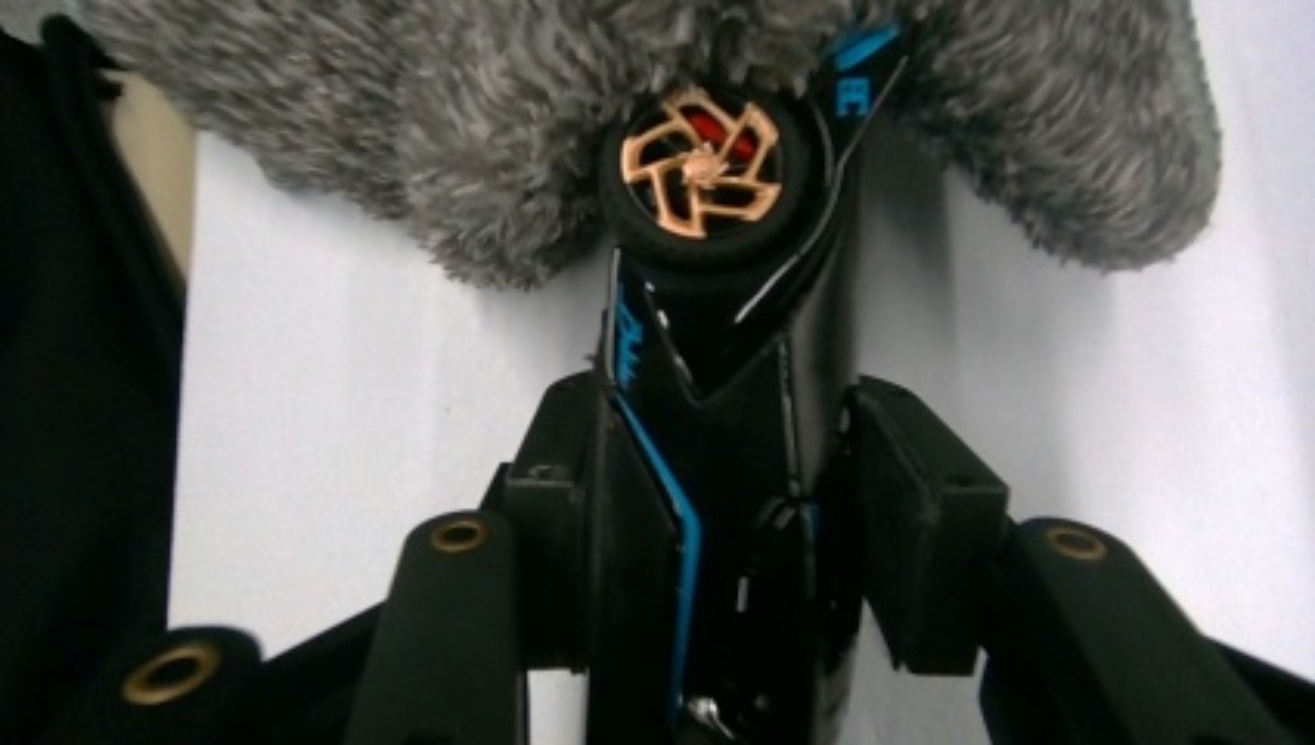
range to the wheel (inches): 2
